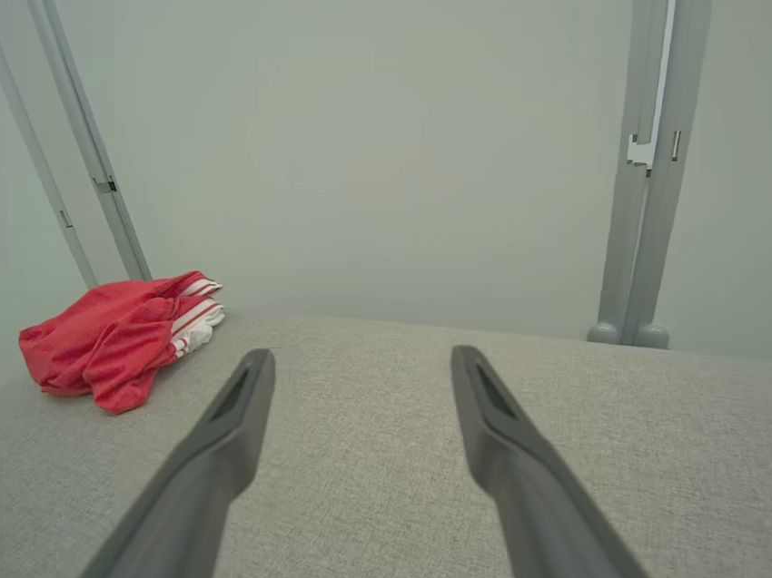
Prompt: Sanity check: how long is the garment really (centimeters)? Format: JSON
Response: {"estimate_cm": 21.0}

